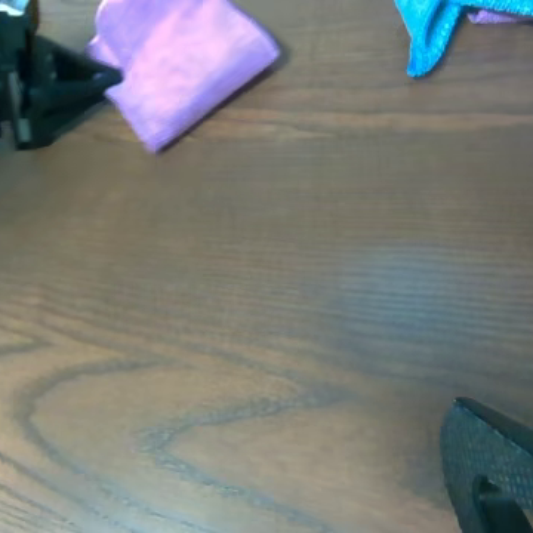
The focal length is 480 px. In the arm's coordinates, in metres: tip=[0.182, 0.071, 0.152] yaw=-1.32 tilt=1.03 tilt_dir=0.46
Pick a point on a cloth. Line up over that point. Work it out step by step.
Cloth: pixel (188, 46)
Spot straight below the gripper: (310, 516)
Offset right in the picture ≈ -0.054 m
Offset up in the picture ≈ 0.335 m
Picture right, in the arm's axes = (cos(yaw), sin(yaw)) = (cos(-1.32), sin(-1.32)) = (0.248, -0.969)
Picture up, in the arm's axes = (-sin(yaw), cos(yaw)) = (0.969, 0.248)
Move = offset right × picture right + offset up × picture up = -0.054 × (0.248, -0.969) + 0.335 × (0.969, 0.248) = (0.311, 0.135) m
New position = tip + move = (0.182, 0.071) + (0.311, 0.135) = (0.493, 0.206) m
Distance to move = √(0.311² + 0.135²) = 0.339 m
Already lined up (within 0.02 m)? 0.339 ≥ 0.02, so no
